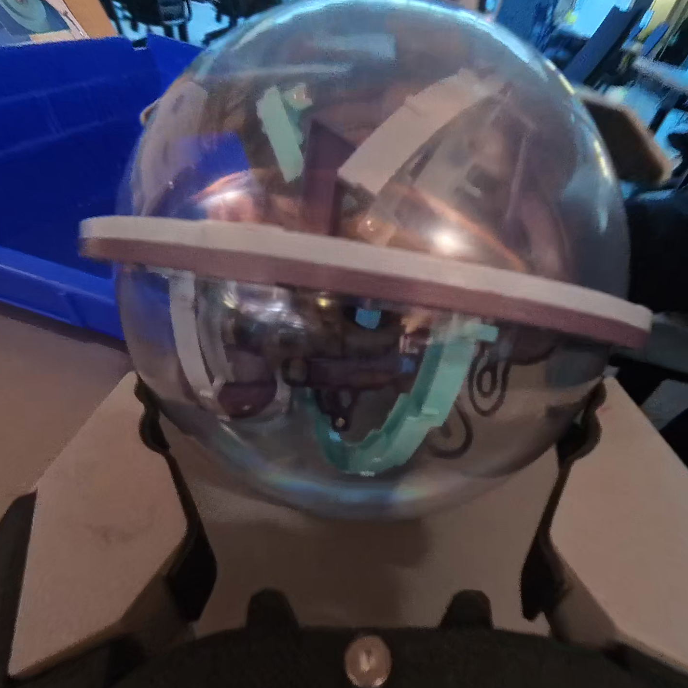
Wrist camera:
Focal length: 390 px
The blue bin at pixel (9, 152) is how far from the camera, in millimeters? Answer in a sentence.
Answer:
Along the camera's viewing axis, the blue bin at pixel (9, 152) is 309 mm out.
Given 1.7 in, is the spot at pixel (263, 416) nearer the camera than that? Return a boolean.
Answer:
False
